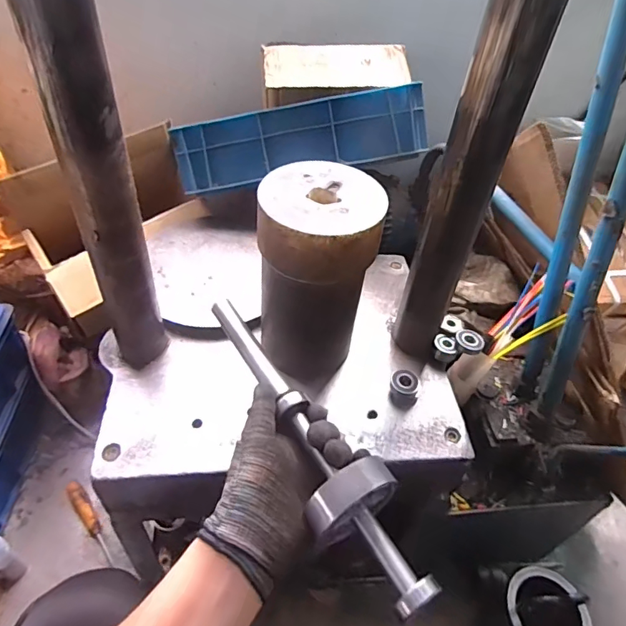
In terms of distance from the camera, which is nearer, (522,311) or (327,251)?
(327,251)

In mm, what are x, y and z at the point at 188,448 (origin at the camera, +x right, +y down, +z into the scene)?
(-151, 160, 589)

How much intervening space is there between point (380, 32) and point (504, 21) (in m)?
0.66

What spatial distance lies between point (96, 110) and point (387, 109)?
1.660 feet

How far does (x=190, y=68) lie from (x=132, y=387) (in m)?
0.70

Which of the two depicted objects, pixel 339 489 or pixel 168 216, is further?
pixel 168 216

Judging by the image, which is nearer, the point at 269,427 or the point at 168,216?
the point at 269,427

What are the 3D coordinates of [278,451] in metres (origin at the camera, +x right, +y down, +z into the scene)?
(-0.030, 0.114, 0.412)

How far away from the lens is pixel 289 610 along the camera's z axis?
87.9 cm

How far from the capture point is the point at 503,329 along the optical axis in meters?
0.72

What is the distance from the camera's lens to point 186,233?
825 mm

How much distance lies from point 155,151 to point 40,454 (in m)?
0.68

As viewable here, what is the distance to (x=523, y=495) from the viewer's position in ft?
2.61

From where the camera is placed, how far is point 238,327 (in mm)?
524

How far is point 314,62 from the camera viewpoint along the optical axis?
2.496ft

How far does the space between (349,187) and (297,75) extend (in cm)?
32.8

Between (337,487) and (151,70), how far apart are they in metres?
0.93

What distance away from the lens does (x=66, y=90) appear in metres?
0.38

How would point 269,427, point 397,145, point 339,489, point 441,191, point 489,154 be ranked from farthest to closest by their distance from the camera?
point 397,145 → point 441,191 → point 489,154 → point 269,427 → point 339,489

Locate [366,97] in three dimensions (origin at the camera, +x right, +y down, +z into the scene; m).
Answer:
(0.088, -0.361, 0.754)

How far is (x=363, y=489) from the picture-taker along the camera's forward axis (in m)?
0.38

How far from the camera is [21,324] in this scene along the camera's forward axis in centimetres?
101.7

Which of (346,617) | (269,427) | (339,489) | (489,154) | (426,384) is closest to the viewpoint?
(339,489)
